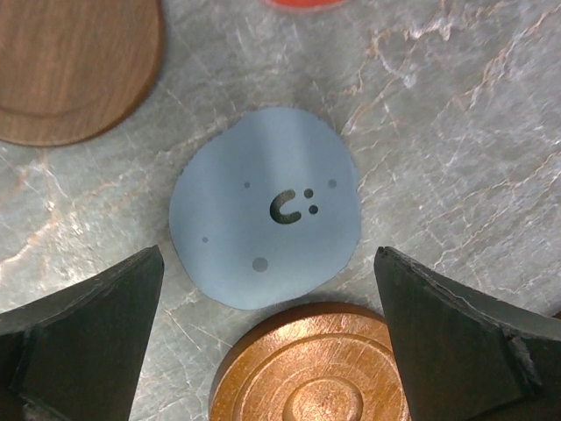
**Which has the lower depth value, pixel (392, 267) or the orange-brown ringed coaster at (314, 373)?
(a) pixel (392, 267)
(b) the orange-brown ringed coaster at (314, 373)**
a

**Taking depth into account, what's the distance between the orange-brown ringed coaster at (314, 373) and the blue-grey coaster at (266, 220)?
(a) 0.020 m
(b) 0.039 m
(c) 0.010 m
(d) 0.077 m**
d

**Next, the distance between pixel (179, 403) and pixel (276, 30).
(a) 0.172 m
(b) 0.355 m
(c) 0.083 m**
a

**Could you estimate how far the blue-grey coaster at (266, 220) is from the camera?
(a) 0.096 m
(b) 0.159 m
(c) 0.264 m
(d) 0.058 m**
b

